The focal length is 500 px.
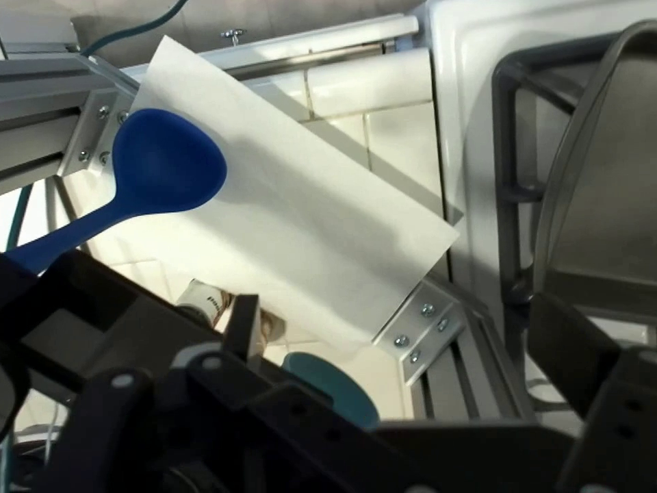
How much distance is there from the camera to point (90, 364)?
0.745 ft

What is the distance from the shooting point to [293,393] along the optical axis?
0.314 ft

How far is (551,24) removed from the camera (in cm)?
40.8

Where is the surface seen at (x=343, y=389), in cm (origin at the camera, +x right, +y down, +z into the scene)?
(1.0, 9.4, 32.9)

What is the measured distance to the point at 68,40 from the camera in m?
1.258

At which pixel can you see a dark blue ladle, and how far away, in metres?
[170, 161], 0.392 metres

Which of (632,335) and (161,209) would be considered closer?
(161,209)

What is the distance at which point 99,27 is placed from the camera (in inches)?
53.24

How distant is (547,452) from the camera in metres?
0.090

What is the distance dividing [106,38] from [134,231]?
1107 mm

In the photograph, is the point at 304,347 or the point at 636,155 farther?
the point at 304,347

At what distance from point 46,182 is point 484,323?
429mm

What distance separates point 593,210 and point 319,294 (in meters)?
0.245

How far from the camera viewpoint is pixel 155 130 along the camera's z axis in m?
0.385

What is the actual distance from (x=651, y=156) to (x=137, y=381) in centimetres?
44.7

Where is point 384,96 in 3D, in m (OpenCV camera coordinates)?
(0.048, -0.129, 0.435)

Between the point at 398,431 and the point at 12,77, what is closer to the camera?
the point at 398,431

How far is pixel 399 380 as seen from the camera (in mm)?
539
